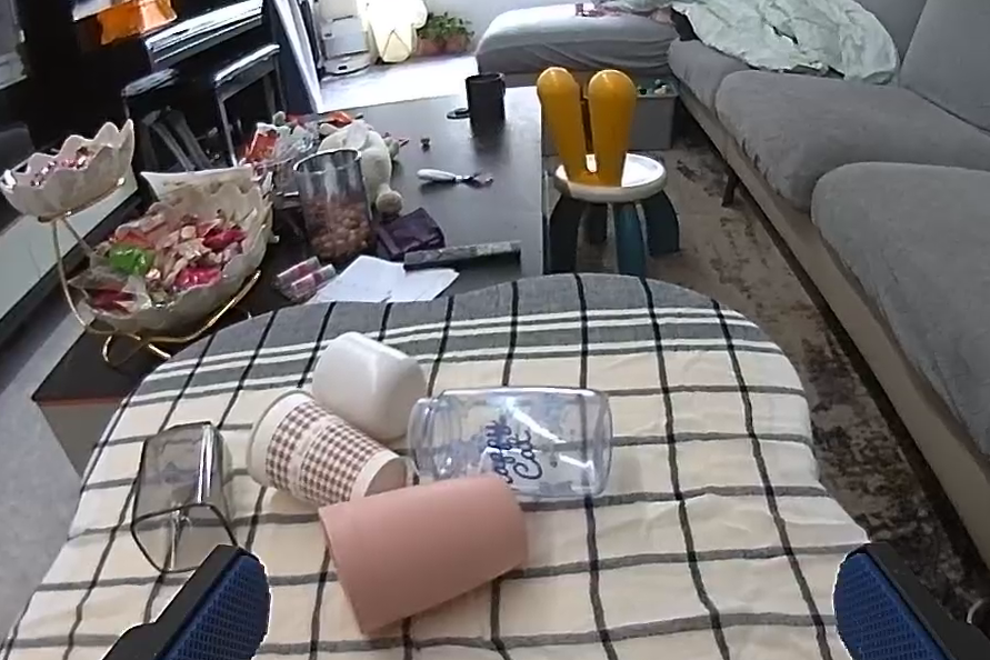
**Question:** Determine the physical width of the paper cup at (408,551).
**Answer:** 2.6 inches.

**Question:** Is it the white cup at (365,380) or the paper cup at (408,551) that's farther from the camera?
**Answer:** The white cup.

